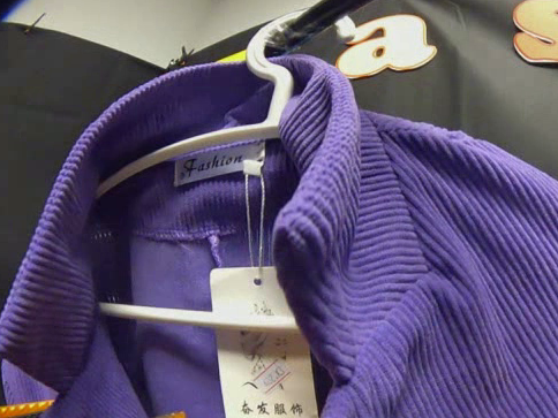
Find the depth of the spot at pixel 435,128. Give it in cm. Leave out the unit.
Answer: 13.6
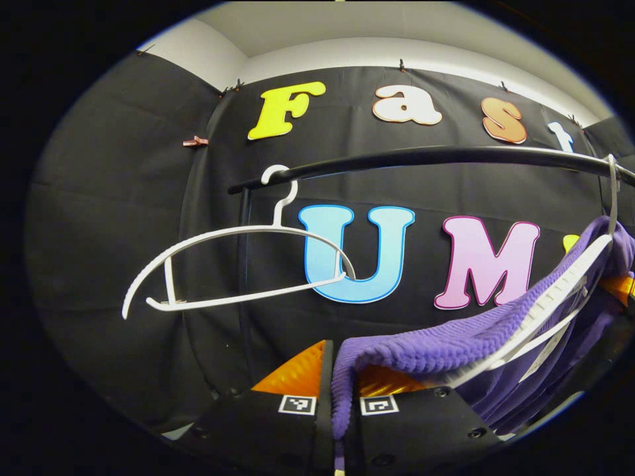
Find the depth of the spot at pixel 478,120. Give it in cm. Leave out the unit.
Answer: 47.2
